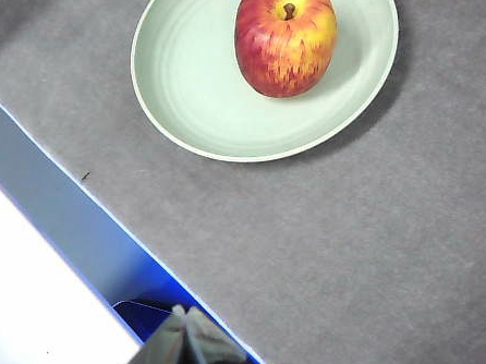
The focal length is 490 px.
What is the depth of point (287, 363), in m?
0.324
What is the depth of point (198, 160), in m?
0.384
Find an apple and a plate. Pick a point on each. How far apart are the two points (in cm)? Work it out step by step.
Apple: at (286, 35), depth: about 31.6 cm
Plate: at (199, 79), depth: about 40.3 cm
Gap across the image: about 5.3 cm
Depth gap = 40.3 - 31.6 = 8.7 cm
Straight-line distance = sqrt(gap across the image^2 + depth gap^2) = sqrt(5.3^2 + 8.7^2) = 10.2 cm
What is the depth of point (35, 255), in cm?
38.9
